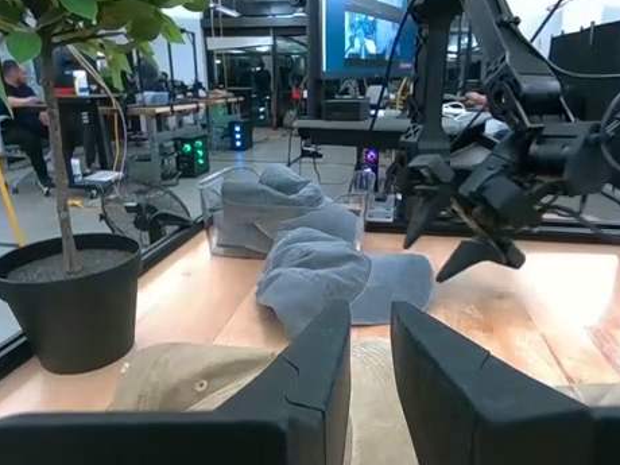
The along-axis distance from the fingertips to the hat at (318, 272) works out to 320 millimeters.
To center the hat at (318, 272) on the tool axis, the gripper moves 17 millimeters to the left and 135 millimeters down.
